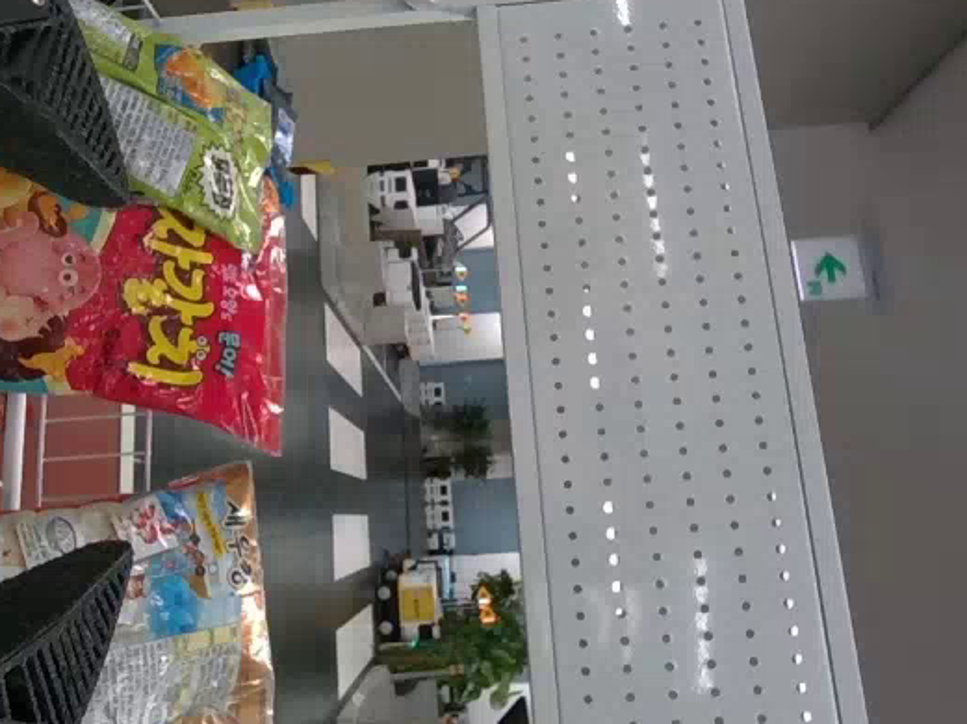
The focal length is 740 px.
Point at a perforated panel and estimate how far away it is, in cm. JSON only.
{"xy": [665, 394], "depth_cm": 46.8}
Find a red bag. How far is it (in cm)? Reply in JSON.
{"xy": [91, 292], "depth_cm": 41.8}
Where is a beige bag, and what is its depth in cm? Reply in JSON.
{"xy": [190, 581], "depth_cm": 42.1}
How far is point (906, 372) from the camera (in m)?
2.172
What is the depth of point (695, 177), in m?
0.494
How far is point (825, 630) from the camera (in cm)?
42.9
